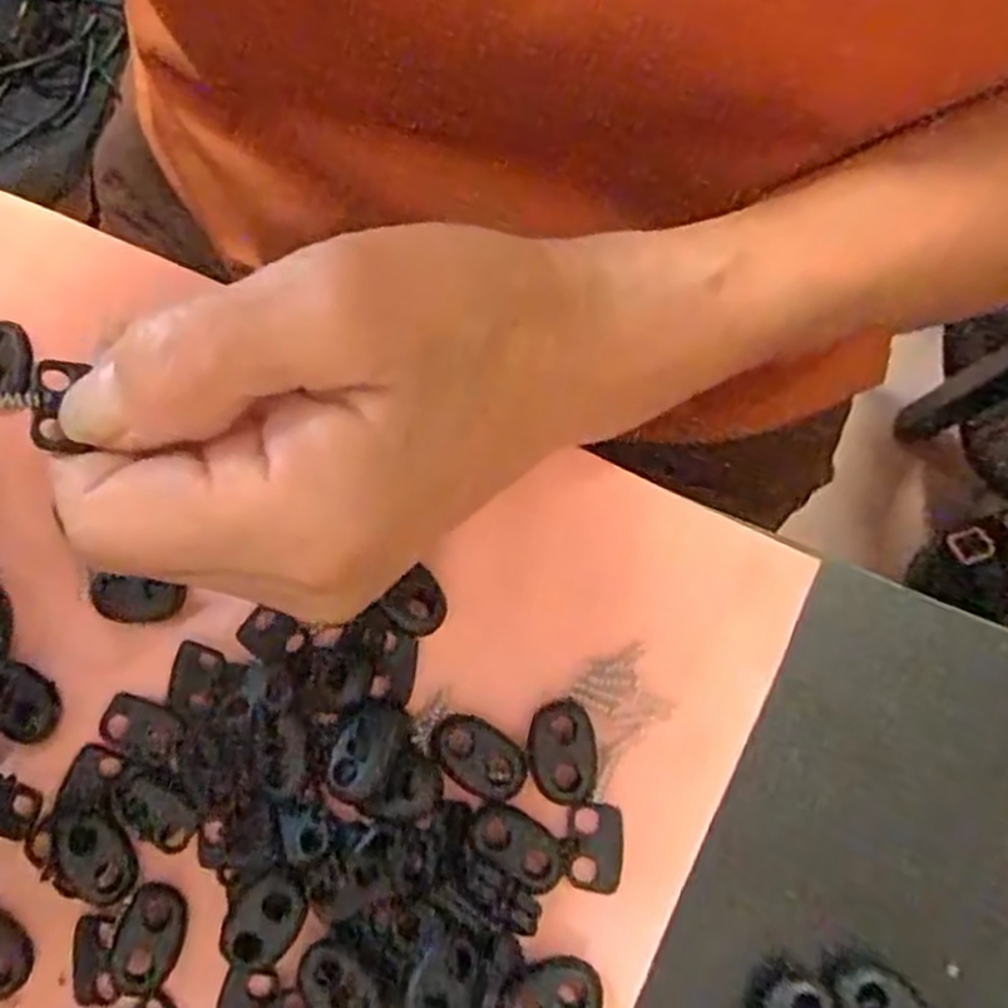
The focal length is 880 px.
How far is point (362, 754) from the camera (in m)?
0.192
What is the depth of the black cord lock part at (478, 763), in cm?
19.8
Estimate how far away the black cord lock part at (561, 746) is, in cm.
19.8
